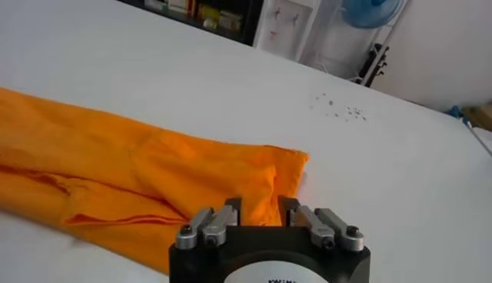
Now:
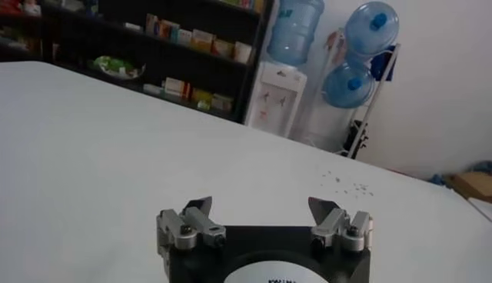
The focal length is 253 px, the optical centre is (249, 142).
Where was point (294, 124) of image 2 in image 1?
[306, 47]
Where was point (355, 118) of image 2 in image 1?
[376, 41]
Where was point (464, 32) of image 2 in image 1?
out of view
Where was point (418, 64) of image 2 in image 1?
out of view
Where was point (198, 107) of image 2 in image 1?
[204, 26]
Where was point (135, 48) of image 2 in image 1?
out of view
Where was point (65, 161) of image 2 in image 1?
[42, 74]
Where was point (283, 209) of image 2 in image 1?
[264, 128]
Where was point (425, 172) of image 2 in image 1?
[444, 103]
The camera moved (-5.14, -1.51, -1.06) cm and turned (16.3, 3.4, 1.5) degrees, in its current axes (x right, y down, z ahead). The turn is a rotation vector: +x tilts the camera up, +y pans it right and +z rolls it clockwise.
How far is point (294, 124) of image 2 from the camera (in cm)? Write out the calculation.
Same point in image 1: (306, 47)
Lens distortion: small
Corrected for the turn = (306, 47) rotated by (-16.3, -3.4, -1.5) degrees = (286, 123)
Disparity in x = 286 − 294 = -8 px, too small to triangulate
Estimated depth ≈ 196.3 cm
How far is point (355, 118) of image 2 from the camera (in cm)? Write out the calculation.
Same point in image 1: (376, 41)
Lens distortion: small
Corrected for the turn = (376, 41) rotated by (-16.3, -3.4, -1.5) degrees = (348, 117)
Disparity in x = 348 − 355 = -7 px, too small to triangulate
Estimated depth ≈ 185.8 cm
